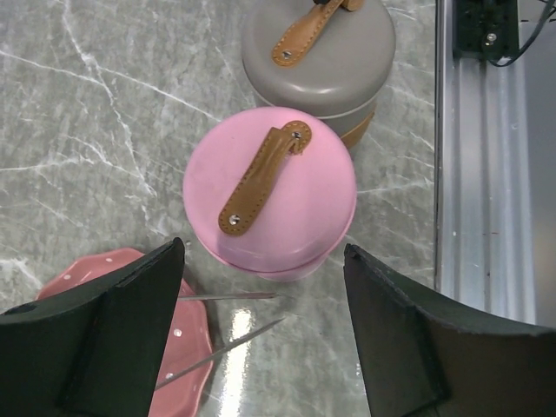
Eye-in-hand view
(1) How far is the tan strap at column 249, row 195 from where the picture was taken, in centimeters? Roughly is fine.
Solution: 20
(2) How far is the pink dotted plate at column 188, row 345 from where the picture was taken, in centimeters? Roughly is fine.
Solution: 33
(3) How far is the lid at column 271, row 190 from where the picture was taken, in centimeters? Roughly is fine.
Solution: 20
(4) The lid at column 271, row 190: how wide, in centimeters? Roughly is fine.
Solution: 10
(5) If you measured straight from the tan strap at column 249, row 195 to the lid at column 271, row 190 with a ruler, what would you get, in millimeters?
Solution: 13
